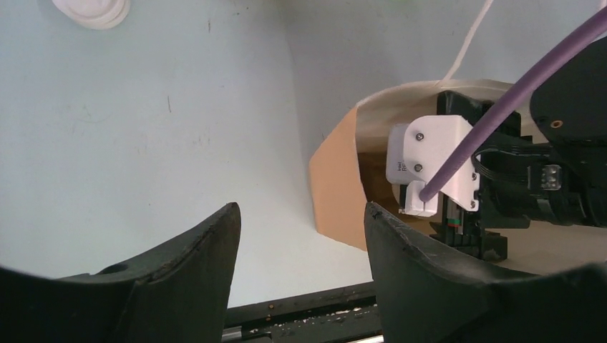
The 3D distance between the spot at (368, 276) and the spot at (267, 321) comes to 16.8 cm.
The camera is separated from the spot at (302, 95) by 49.2 cm.
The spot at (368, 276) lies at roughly 48.2 cm from the camera.
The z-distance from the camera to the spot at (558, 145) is 15.2 cm.
